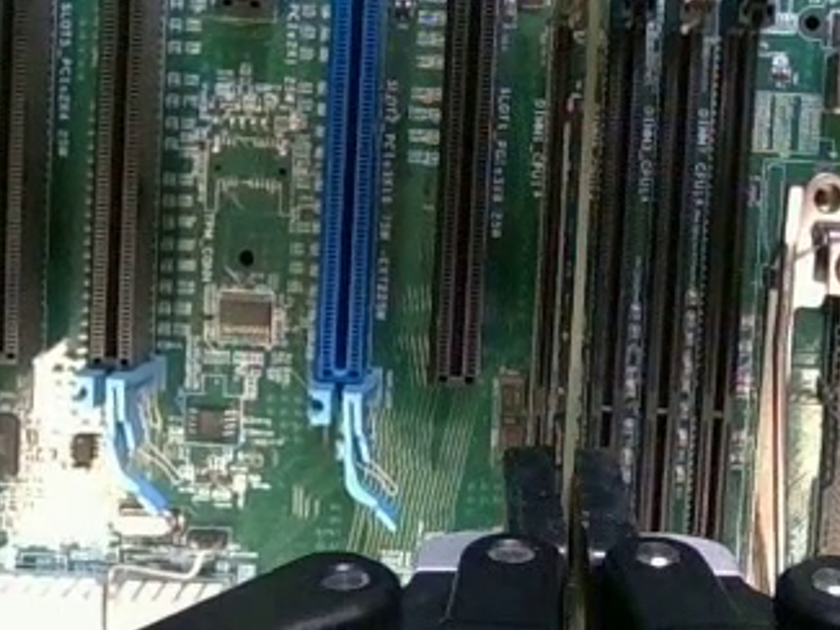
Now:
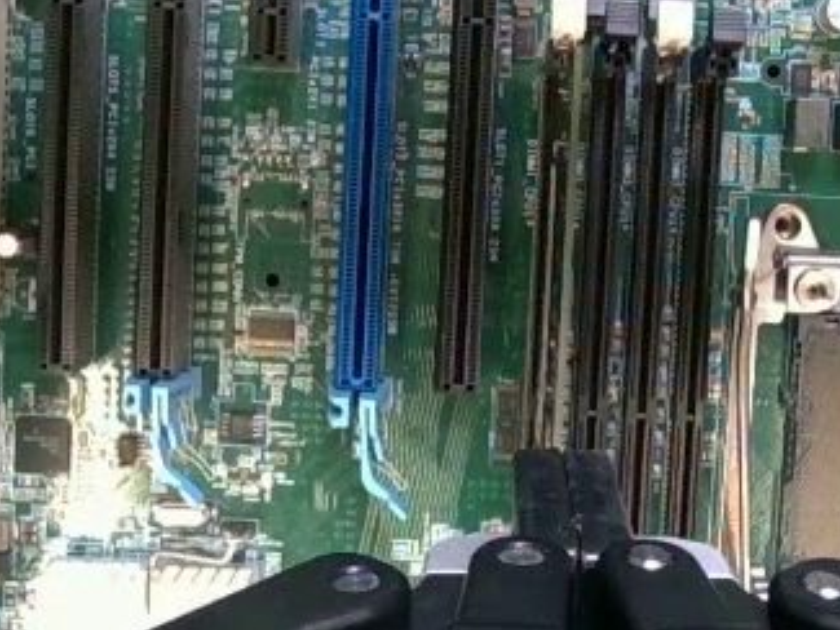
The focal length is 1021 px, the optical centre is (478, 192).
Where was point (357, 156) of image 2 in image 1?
[341, 117]
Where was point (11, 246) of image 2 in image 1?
out of view
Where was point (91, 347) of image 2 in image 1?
[41, 333]
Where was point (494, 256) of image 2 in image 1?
[497, 232]
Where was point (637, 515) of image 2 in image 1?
[658, 521]
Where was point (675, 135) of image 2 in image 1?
[702, 95]
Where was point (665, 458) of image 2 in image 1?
[689, 459]
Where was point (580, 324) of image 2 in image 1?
[594, 308]
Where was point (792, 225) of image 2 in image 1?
[832, 197]
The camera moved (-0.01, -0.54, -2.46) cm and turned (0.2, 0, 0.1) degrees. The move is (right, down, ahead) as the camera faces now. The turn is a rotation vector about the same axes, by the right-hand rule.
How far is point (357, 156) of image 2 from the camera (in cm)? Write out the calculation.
Match in image 1: (341, 117)
Lens distortion: small
Without the rotation = (341, 117) rotated by (-0.2, 0, -0.1) degrees = (341, 121)
Shift in y = 121 - 156 = -35 px
Pixels from centre = 121 - 192 = -71 px
Depth = (focal length × move down - pixels from centre × move ahead) / shift = (1021 × (-0.54) - (-71) × (-2.46)) / (-35) = (-551.34 - 174.66) / (-35) = -726 / (-35) = 20.7 cm
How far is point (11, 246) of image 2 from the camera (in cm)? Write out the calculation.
Match in image 1: out of view, so can't triangulate
Depth ≈ 19.8 cm
